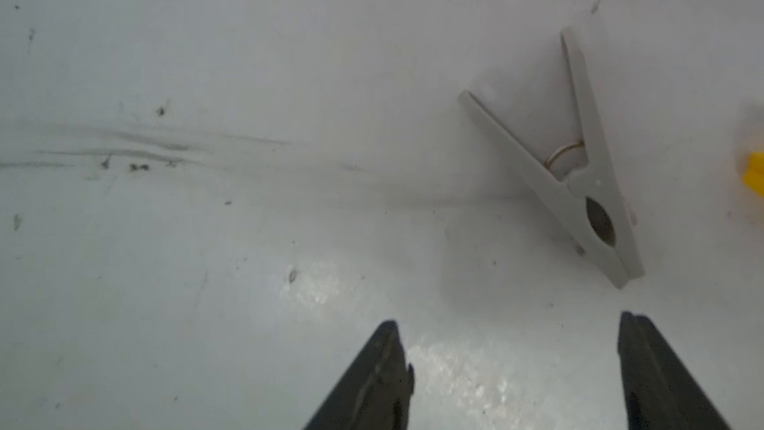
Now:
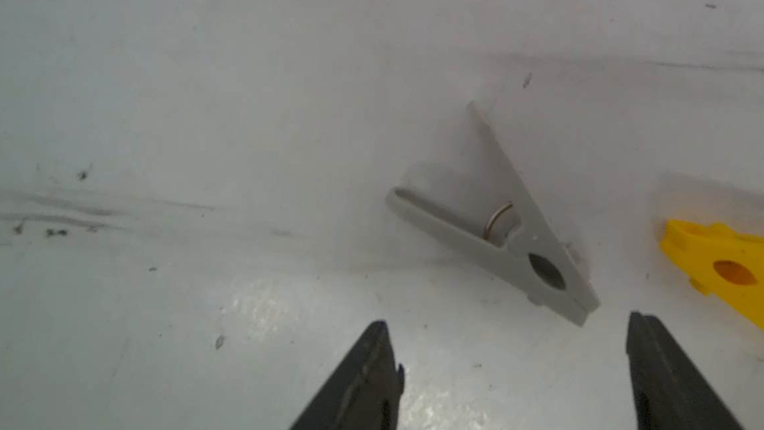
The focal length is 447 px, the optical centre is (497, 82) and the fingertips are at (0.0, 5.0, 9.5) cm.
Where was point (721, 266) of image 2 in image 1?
out of view
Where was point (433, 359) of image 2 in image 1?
[502, 298]
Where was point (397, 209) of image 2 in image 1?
[473, 115]
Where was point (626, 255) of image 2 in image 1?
[705, 190]
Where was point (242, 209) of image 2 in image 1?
[311, 143]
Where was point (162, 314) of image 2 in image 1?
[237, 247]
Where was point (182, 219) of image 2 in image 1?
[254, 154]
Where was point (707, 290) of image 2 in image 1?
out of view
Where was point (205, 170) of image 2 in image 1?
[275, 105]
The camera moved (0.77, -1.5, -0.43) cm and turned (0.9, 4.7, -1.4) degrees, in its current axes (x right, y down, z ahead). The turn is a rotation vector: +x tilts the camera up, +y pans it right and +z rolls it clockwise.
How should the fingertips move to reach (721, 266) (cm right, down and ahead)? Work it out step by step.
In image 1: out of view, so can't triangulate
Estimated depth ≈ 11.2 cm
Right of the camera ≈ 5.6 cm
Down from the camera ≈ 4.3 cm
From the fingertips = (right, down, depth) - fingertips = (5.6, 4.3, 11.2) - (0.0, 5.0, 9.5) = (5.6, -0.7, 1.7) cm
Between the fingers? no
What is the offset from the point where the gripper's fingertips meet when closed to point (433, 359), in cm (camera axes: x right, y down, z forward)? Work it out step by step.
In image 1: (502, 298)
Lens distortion: small
Without the rotation = (502, 298) rotated by (-0.9, -4.7, 1.4) degrees = (460, 307)
Parallax in y = 307 - 359 = -52 px
Pixels from centre = 307 - 82 = 225 px
Depth = (focal length × move down - pixels from centre × move ahead) / parallax = (447 × (-1.5) - 225 × (-0.43)) / (-52) = (-670.5 - (-96.75)) / (-52) = -573.75 / (-52) = 11.0 cm
Right of the camera ≈ -1.6 cm
Down from the camera ≈ 6.4 cm
From the fingertips = (right, down, depth) - fingertips = (-1.6, 6.4, 11.0) - (0.0, 5.0, 9.5) = (-1.6, 1.4, 1.5) cm
Between the fingers? no
